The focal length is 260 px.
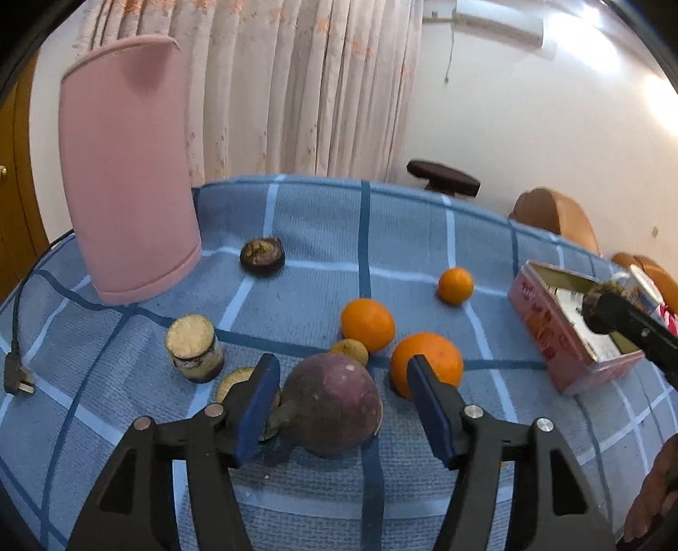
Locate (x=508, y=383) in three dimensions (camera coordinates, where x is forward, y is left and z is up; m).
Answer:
(0.167, -0.132, -0.072)

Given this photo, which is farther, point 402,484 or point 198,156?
point 198,156

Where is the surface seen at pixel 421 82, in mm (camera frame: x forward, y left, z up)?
(1772, -757, 1977)

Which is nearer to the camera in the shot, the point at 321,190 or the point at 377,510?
the point at 377,510

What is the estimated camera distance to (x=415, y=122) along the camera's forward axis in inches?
80.91

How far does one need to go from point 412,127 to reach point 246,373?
8.745 feet

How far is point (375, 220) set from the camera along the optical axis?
0.281 metres

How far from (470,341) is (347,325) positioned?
0.363 feet

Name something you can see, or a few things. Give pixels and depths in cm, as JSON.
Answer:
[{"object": "purple fruit", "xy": [332, 404], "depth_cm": 10.6}, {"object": "table", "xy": [296, 221], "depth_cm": 27.5}]

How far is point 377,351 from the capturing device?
17.6cm

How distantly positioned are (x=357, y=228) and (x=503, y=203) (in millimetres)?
2495

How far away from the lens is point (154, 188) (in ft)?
0.520

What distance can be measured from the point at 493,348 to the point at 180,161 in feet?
1.064

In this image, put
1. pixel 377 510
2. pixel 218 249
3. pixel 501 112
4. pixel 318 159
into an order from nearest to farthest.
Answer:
pixel 377 510 → pixel 218 249 → pixel 318 159 → pixel 501 112

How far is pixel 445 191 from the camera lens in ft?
5.952

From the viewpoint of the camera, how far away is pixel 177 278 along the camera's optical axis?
0.211 metres

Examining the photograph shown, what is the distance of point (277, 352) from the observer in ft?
0.566

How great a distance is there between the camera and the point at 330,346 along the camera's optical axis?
0.602ft
